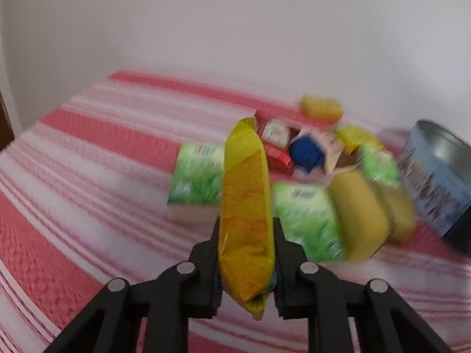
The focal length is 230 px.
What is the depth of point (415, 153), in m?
0.24
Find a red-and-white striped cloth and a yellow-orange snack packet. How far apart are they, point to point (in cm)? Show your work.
Red-and-white striped cloth: at (67, 210), depth ≈ 15.2 cm
Yellow-orange snack packet: at (245, 195), depth ≈ 9.8 cm
Difference across the image ≈ 16.2 cm
Depth difference = 15.2 - 9.8 = 5.4 cm
Total distance = √(difference across the image² + depth difference²) = √(16.2² + 5.4²) = 17.1 cm
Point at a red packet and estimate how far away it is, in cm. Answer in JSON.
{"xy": [275, 136], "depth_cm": 23.9}
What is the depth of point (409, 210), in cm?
18.5
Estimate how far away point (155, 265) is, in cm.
14.0
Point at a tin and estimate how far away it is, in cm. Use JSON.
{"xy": [442, 180], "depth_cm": 19.0}
